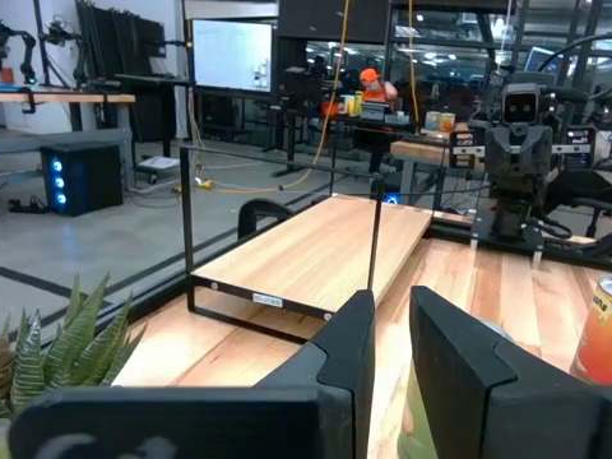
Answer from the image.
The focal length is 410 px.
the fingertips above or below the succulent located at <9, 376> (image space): above
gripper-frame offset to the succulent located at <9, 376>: left 18.3 cm, down 8.3 cm, forward 7.2 cm
